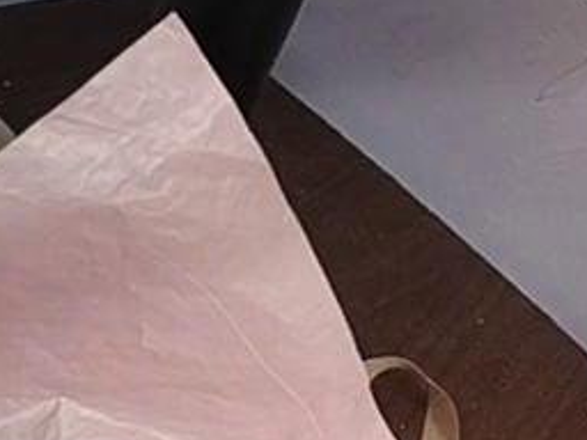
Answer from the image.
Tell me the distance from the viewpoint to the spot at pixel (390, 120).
762 millimeters
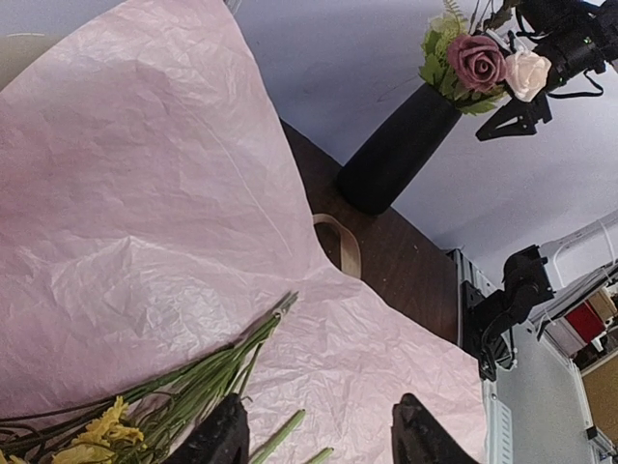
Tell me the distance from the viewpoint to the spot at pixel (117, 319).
189 millimeters
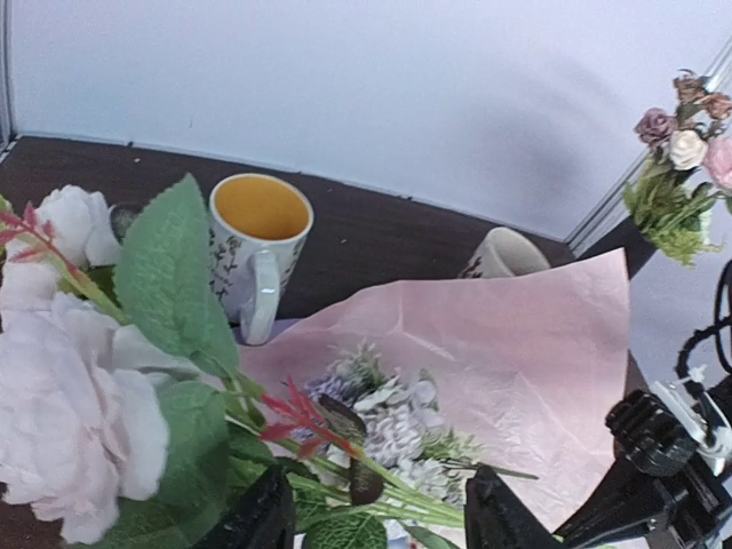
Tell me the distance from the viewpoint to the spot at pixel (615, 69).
528 millimeters
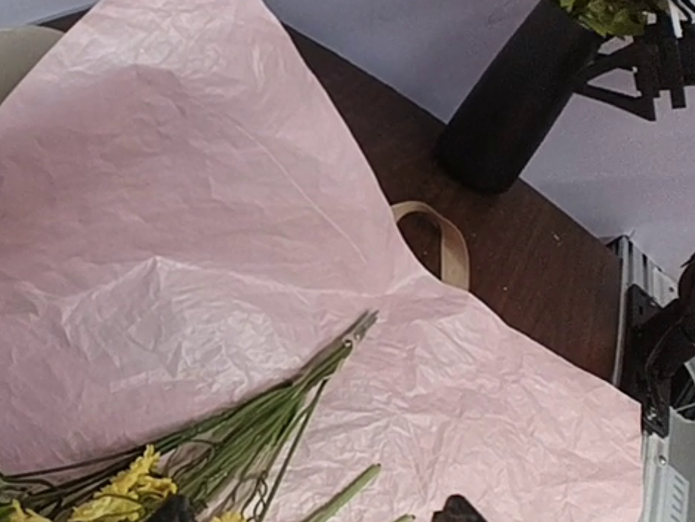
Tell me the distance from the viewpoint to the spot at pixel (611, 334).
471 millimeters
